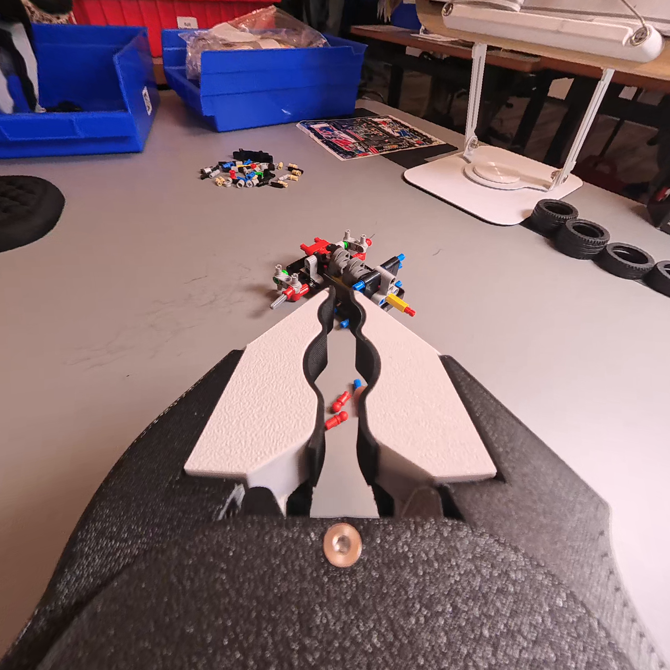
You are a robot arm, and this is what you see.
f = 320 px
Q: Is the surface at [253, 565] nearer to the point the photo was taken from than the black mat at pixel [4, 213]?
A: yes
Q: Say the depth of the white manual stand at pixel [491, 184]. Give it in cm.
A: approximately 40.1 centimetres
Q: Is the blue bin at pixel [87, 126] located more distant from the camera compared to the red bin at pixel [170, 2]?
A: no
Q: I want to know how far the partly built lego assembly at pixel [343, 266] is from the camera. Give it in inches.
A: approximately 9.6 inches
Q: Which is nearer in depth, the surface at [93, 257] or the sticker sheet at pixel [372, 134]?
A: the surface at [93, 257]
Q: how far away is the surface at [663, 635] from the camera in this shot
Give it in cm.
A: approximately 13.6 centimetres
